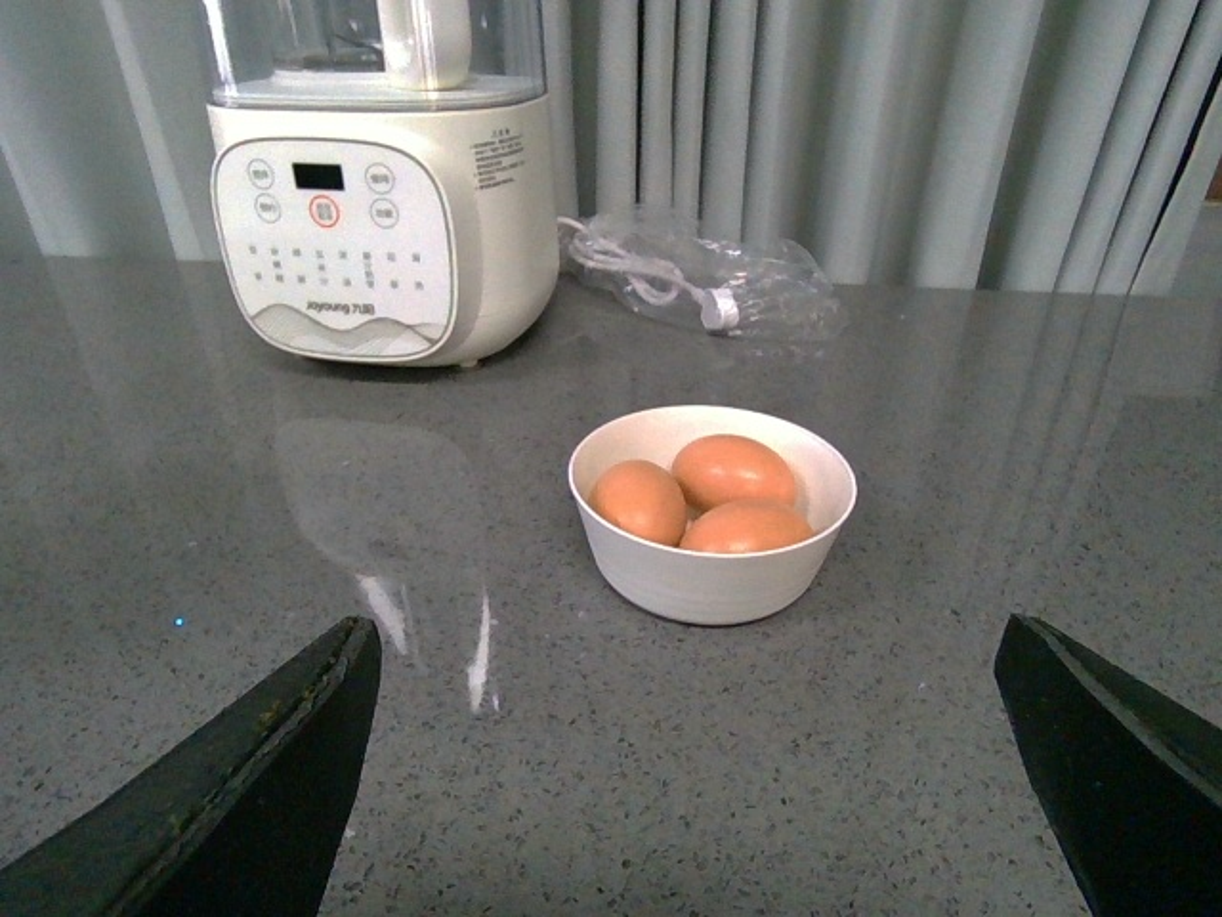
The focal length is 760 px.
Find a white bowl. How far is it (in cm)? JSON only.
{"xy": [690, 587], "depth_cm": 28.2}
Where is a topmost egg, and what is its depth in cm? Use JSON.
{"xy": [718, 469], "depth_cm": 33.3}
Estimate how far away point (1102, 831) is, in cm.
8.2
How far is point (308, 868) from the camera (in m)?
0.083
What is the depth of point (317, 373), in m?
0.518
